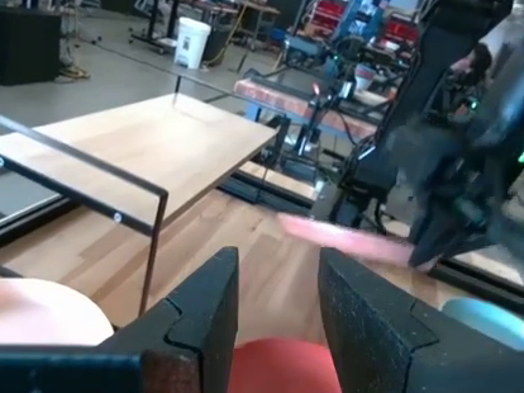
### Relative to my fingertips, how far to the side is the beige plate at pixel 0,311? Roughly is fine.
The left/right gap between the gripper fingers and the beige plate measures 26 cm to the left.

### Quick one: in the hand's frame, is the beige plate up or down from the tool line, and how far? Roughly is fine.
For the arm to point straight at the beige plate, its up/down shift in the gripper's own frame is 19 cm down.

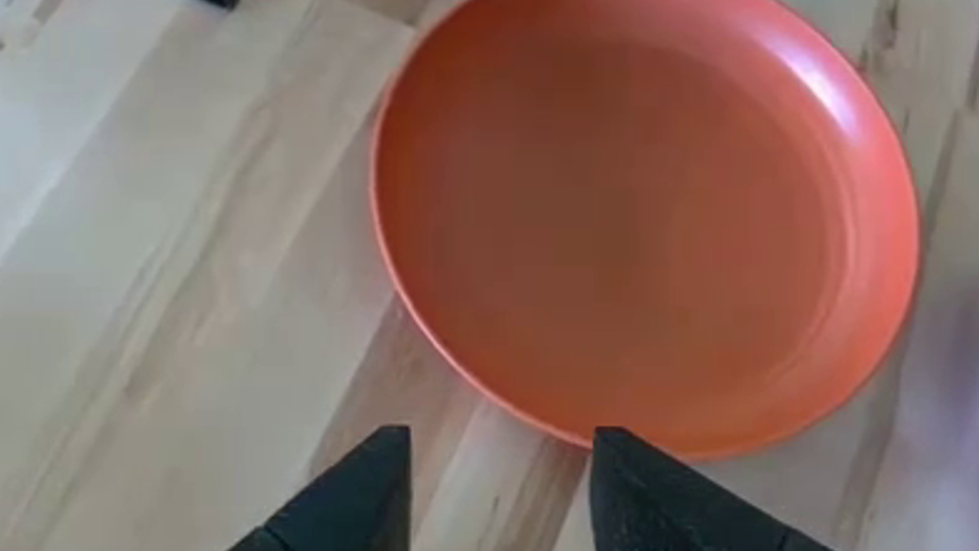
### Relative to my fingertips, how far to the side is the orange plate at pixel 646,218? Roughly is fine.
The left/right gap between the gripper fingers and the orange plate measures 7 cm to the right.

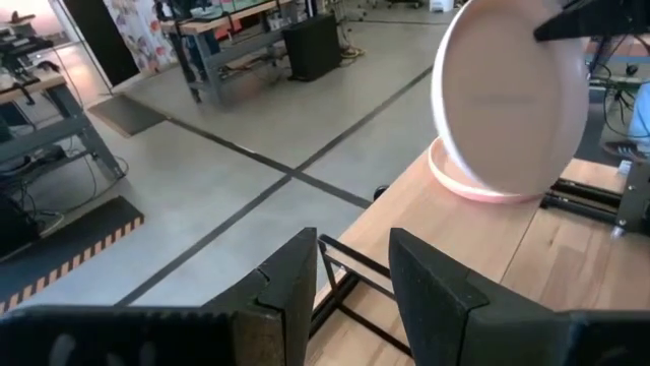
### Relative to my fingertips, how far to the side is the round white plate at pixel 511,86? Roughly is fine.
The left/right gap between the gripper fingers and the round white plate at pixel 511,86 measures 17 cm to the right.

